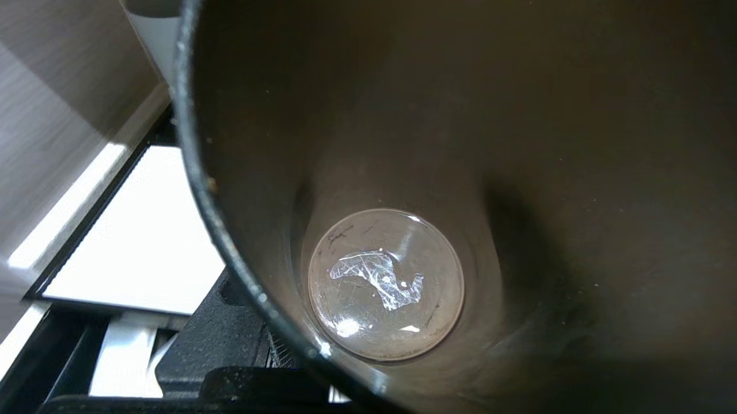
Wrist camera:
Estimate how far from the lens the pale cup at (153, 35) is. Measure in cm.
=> 25
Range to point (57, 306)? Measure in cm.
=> 24
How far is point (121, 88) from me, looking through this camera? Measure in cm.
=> 36
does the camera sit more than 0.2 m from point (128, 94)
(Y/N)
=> Y
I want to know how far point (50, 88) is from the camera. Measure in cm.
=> 29
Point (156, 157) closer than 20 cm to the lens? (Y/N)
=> N
